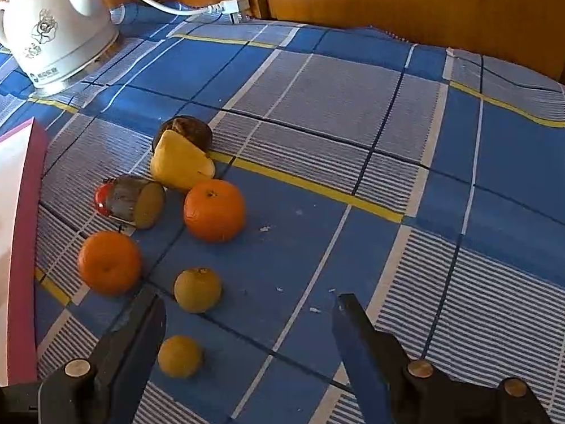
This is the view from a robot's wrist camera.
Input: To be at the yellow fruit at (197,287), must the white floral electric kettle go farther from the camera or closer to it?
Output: Closer.
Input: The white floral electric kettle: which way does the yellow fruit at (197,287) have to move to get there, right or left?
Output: Left.
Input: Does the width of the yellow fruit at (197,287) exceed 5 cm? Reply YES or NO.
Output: NO.
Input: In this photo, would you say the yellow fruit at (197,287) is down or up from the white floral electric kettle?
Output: Down.
